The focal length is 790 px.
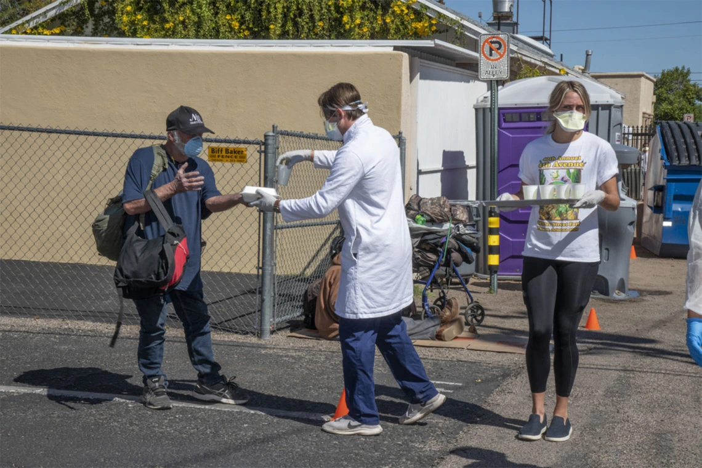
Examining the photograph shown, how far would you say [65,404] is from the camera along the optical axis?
17.5ft

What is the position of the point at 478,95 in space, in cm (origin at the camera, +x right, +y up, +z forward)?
(232, 251, 1442)

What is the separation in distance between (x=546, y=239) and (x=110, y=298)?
6008 millimetres

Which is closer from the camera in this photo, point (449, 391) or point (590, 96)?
point (449, 391)

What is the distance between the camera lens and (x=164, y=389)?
17.0ft

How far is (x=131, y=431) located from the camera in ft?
15.8

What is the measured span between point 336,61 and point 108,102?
3.24 metres

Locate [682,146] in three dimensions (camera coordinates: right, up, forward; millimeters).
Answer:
(5387, 1415, 12898)

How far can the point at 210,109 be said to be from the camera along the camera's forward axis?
10641 mm

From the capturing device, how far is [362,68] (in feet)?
33.0

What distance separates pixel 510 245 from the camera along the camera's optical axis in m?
10.6

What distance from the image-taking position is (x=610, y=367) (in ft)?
20.9

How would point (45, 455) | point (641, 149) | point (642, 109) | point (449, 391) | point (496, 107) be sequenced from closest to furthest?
point (45, 455) → point (449, 391) → point (496, 107) → point (641, 149) → point (642, 109)

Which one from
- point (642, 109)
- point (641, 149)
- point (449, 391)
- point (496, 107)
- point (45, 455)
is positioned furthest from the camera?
point (642, 109)

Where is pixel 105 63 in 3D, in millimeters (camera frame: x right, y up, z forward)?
(-3332, 2320, 10781)

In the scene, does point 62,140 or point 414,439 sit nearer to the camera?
point 414,439

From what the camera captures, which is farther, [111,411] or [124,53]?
[124,53]

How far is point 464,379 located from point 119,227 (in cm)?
279

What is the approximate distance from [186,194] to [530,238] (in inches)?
85.4

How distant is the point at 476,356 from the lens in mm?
6746

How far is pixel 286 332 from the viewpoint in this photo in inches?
301

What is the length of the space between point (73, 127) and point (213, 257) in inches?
107

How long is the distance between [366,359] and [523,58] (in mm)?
12632
